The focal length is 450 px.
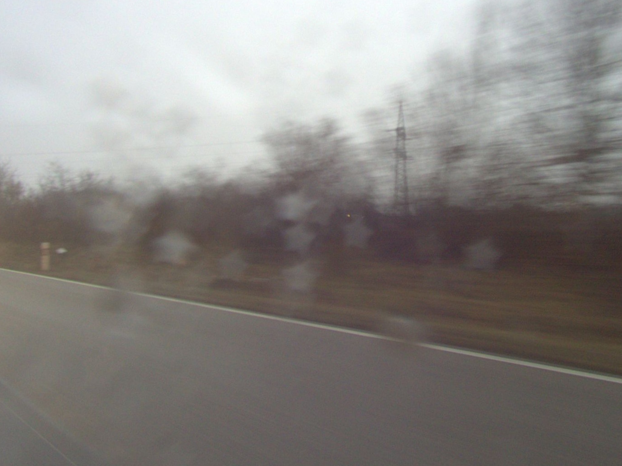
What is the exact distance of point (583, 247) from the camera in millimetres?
8509

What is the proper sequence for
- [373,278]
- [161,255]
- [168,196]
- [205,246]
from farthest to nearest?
1. [168,196]
2. [161,255]
3. [205,246]
4. [373,278]

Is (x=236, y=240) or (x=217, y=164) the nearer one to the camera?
(x=236, y=240)

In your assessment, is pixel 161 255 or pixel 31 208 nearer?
pixel 161 255

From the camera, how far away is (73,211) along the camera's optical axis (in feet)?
82.8

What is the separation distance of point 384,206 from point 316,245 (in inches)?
111

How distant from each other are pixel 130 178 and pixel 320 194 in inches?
730

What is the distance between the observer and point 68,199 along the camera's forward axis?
88.2 feet

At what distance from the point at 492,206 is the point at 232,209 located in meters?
9.07

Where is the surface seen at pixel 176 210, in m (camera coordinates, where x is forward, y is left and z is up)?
(19.63, 5.77, 0.94)

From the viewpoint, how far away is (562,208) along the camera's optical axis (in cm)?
850

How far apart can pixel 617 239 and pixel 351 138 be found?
29.8 ft

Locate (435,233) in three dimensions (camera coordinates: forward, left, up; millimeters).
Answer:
(10672, -2970, -14)

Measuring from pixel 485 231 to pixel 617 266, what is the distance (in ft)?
8.11

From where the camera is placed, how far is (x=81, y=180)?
113ft

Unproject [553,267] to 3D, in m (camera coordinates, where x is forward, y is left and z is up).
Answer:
(8.49, -4.61, -0.64)

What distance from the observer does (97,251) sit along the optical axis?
2187 centimetres

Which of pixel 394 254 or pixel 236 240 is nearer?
pixel 394 254

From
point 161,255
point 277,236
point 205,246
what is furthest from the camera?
point 161,255

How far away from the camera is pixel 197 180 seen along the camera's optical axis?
1944 centimetres

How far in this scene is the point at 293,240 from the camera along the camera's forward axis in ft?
43.9

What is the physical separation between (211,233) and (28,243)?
775 inches

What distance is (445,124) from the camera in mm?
10848
